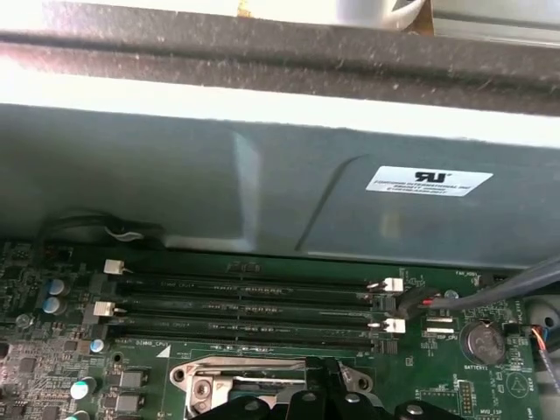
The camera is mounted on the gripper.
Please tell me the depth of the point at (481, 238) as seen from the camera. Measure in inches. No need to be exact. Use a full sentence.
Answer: Measured from the camera, the point at (481, 238) is 6in away.
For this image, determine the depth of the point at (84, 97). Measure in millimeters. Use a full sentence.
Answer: The point at (84, 97) sits 51mm from the camera.
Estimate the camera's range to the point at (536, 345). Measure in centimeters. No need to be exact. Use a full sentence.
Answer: Seen from the camera, the point at (536, 345) lies at a depth of 19cm.
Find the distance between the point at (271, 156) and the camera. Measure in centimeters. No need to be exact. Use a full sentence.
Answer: Along the camera's viewing axis, the point at (271, 156) is 9cm out.
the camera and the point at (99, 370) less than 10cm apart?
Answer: No.
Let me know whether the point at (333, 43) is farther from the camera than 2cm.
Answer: Yes.
